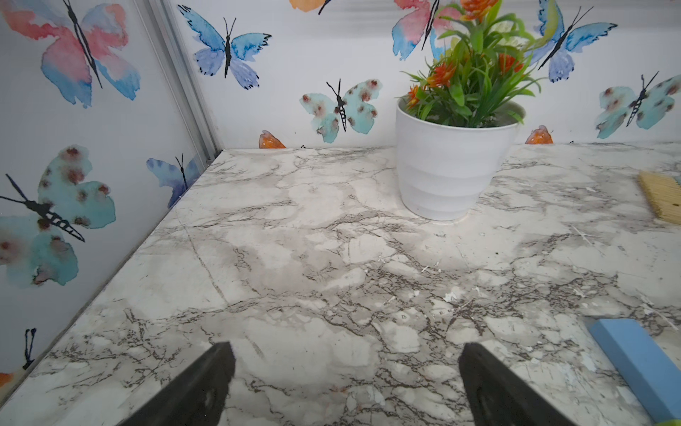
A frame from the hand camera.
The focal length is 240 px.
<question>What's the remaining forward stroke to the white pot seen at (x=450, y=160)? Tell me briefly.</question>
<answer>It's 16.7 cm.</answer>
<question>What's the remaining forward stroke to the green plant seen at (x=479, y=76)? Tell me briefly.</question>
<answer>It's 16.2 cm.</answer>
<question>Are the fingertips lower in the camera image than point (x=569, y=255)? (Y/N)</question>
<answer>Y.</answer>
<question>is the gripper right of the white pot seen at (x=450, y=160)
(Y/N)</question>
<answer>N</answer>
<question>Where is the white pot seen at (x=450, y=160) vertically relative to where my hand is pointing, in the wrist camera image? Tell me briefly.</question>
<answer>Estimate: 2.9 cm up.</answer>
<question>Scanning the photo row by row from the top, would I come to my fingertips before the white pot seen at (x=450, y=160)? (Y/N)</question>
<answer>N.</answer>
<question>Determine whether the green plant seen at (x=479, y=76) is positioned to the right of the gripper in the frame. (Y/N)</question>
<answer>Y</answer>
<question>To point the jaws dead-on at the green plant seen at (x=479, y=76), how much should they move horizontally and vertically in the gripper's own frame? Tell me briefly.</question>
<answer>Move 11.1 cm right and 9.6 cm up.</answer>
